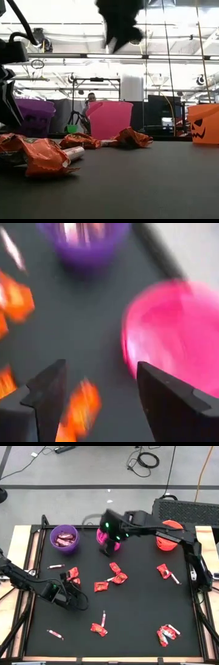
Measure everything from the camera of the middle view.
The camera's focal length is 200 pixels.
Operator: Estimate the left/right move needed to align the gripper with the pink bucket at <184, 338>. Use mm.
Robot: 137 mm to the right.
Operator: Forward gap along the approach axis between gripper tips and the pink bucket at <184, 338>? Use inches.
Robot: Around 6.8 in forward.
